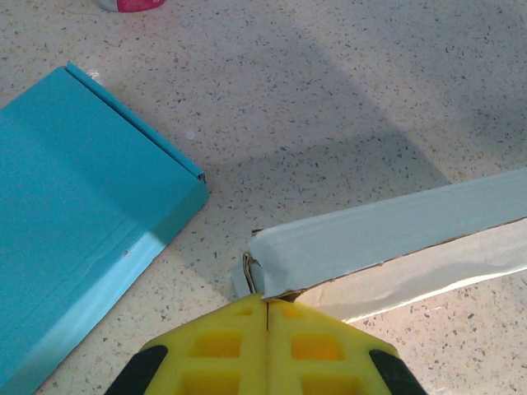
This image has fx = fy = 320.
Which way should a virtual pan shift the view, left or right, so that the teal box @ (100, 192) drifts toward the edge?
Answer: right
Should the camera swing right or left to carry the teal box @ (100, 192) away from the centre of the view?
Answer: right
